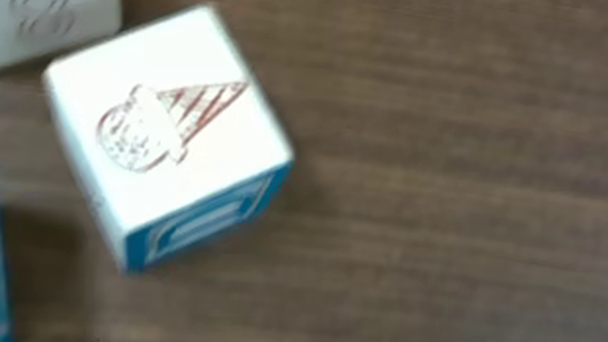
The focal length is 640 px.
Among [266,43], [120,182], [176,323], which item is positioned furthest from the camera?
[266,43]

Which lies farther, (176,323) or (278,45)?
(278,45)

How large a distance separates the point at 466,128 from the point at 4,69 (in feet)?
0.333

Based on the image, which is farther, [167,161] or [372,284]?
[372,284]

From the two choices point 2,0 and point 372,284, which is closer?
point 2,0

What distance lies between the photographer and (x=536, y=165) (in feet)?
0.496

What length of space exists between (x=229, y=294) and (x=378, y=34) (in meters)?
0.071

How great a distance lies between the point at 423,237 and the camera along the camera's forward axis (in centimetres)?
13.8

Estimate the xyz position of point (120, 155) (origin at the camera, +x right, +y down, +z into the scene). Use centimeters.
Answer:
(-2.9, -0.3, 9.6)

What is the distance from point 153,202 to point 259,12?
6.8 centimetres

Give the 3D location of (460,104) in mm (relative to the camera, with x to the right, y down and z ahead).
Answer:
(34, -15, 152)

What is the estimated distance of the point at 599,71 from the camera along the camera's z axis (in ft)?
0.543

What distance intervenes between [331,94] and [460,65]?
33mm

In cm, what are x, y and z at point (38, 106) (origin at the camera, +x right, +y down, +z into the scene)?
(-5.5, -1.4, 12.7)

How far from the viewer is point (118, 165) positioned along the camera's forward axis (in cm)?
9.6

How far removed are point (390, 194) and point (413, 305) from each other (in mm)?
24

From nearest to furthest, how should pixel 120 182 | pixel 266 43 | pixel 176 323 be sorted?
1. pixel 120 182
2. pixel 176 323
3. pixel 266 43

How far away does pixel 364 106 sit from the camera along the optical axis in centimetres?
14.6

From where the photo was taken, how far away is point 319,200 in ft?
0.444

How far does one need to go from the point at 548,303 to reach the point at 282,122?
68 millimetres

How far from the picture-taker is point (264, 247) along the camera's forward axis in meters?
0.128

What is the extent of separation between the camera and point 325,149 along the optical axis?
0.459 feet

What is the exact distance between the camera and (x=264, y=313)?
0.404 feet
